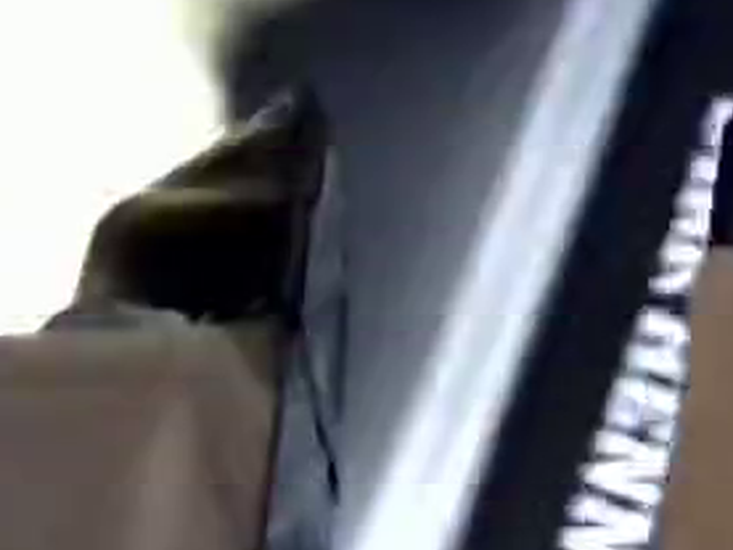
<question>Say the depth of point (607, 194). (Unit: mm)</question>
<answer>About 527 millimetres from the camera.</answer>
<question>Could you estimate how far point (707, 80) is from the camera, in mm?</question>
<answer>Somewhere near 526 millimetres.</answer>
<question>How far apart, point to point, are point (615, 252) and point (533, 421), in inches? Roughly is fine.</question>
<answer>About 3 inches.</answer>
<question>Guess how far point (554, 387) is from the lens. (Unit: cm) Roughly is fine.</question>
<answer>That's 52 centimetres.</answer>
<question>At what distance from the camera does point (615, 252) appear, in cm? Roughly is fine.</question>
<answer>It's 52 centimetres away.</answer>
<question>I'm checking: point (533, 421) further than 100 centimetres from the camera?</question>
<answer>No</answer>
